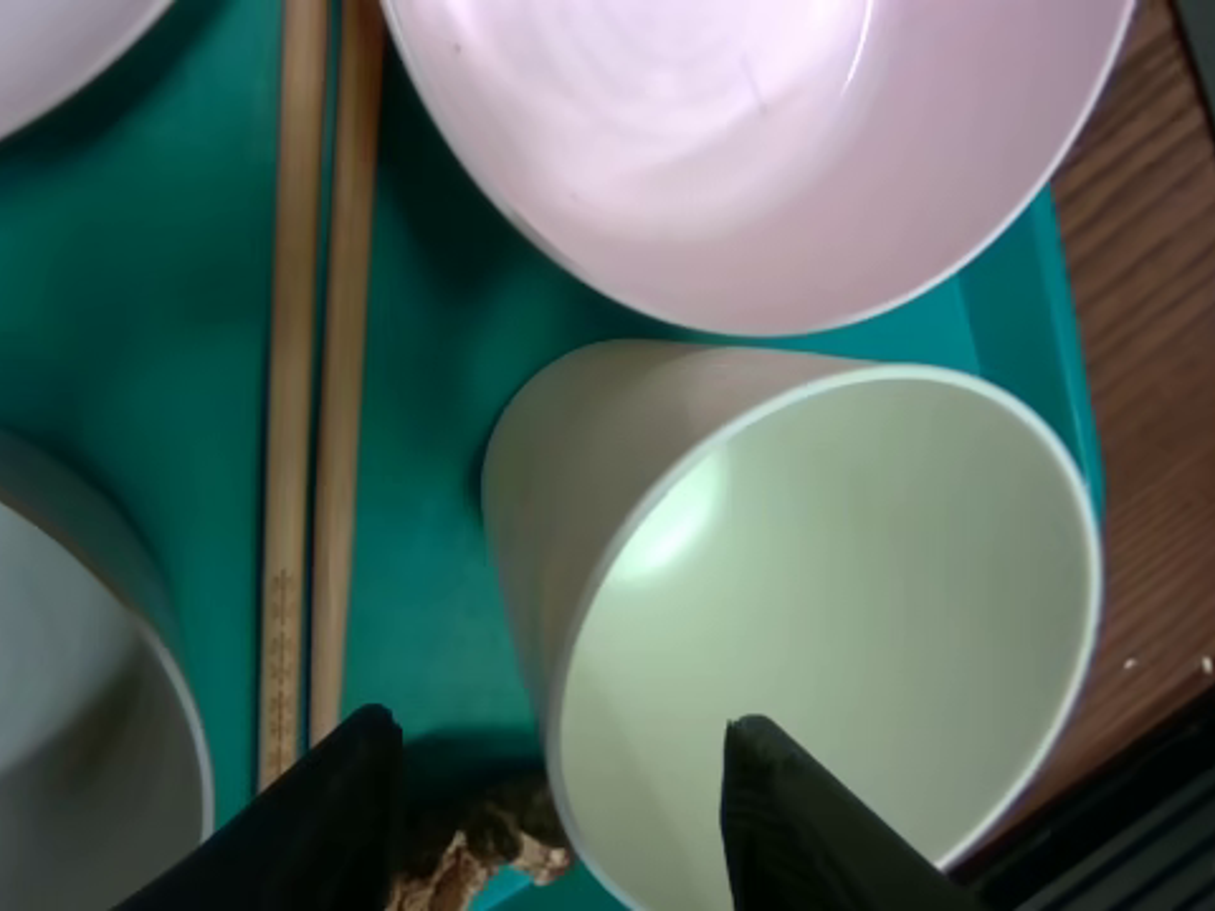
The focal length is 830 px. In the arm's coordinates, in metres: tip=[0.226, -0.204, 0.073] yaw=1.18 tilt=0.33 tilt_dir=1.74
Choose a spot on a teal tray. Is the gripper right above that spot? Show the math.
Teal tray: at (482, 312)
Spot straight below the gripper: (558, 749)
Error right in the image ≈ 0.007 m, after correcting for the viewing angle (in raw pixels, the point is left of the landing spot)
Error up in the image ≈ 0.042 m
Image right, in the arm's axes = (cos(yaw), sin(yaw)) = (cos(1.18), sin(1.18)) = (0.381, 0.925)
Image up, in the arm's axes = (-sin(yaw), cos(yaw)) = (-0.925, 0.381)
Move = error right × image right + error up × image up = 0.007 × (0.381, 0.925) + 0.042 × (-0.925, 0.381) = (-0.036, 0.022) m
Goal = tip + move = (0.226, -0.204) + (-0.036, 0.022) = (0.190, -0.182) m
Length of the move = √((-0.036)² + 0.022²) = 0.042 m
Lined up (within 0.02 m)? 0.042 ≥ 0.02, so no
